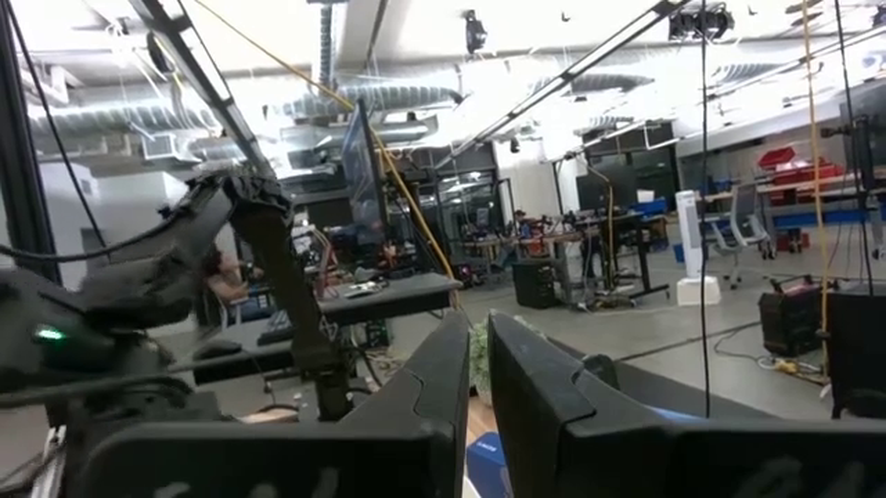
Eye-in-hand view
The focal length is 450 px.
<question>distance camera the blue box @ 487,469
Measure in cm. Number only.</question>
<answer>44.9</answer>
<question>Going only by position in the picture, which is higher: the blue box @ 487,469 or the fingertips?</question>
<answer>the fingertips</answer>
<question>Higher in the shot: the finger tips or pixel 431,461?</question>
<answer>the finger tips</answer>
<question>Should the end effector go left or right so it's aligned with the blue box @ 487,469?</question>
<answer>right</answer>
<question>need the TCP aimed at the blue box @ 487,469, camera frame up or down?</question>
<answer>down</answer>
